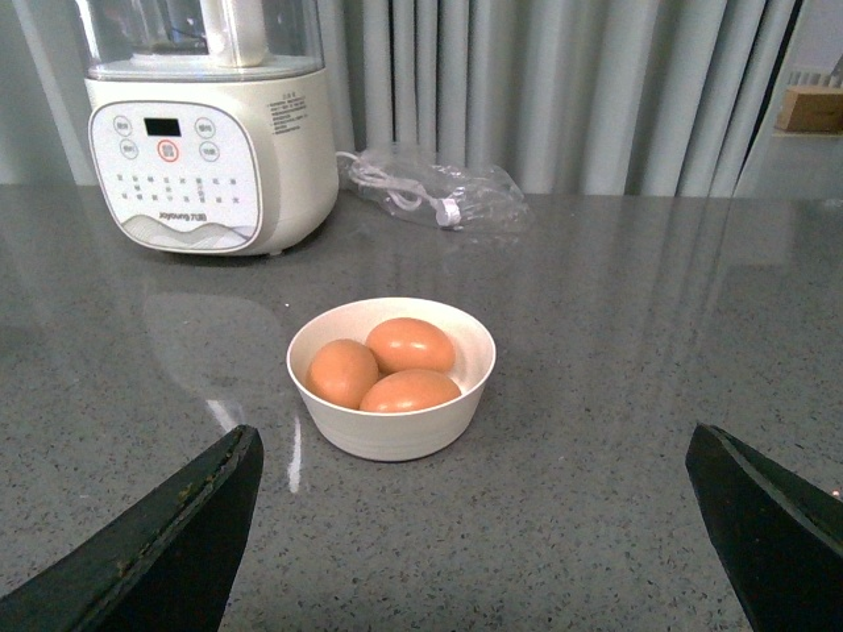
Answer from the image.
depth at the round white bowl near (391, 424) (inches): 10
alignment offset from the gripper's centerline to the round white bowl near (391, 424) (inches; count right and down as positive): [-1, 4]
